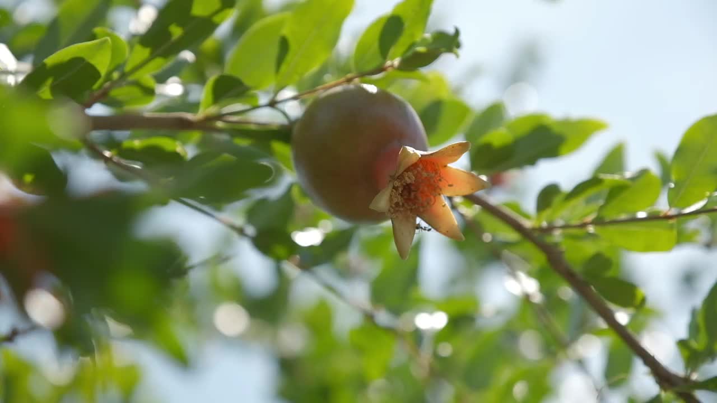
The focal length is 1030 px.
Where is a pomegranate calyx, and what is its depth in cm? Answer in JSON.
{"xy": [425, 193], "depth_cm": 39.0}
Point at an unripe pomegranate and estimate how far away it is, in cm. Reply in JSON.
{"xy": [378, 163], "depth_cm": 37.3}
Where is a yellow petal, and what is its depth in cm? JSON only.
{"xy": [460, 182], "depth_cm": 39.2}
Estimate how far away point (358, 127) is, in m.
0.376
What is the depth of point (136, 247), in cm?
23.1
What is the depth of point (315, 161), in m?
0.378
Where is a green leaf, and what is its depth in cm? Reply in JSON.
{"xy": [530, 142], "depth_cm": 43.2}
